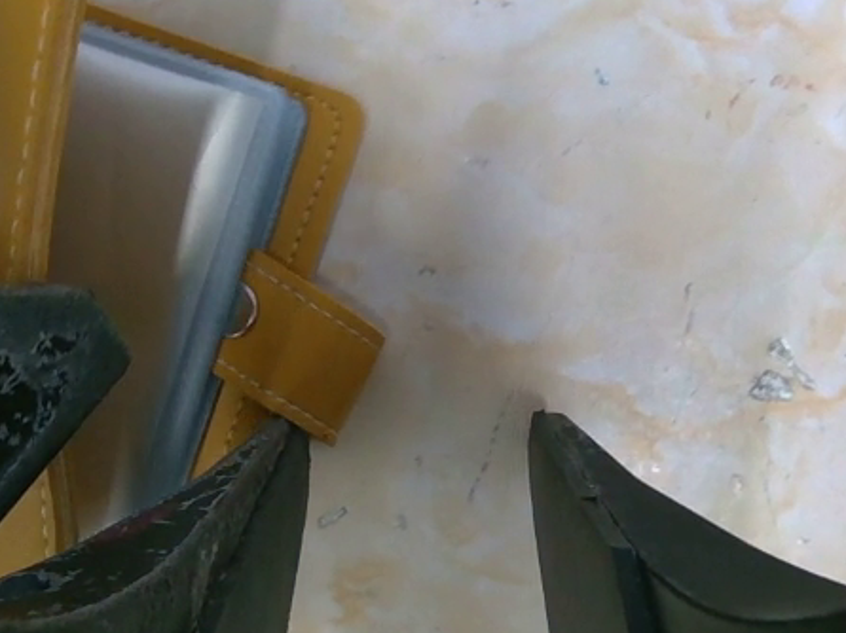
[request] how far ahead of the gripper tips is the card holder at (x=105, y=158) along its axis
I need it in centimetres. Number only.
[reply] 2.7
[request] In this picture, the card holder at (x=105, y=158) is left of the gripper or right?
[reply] left
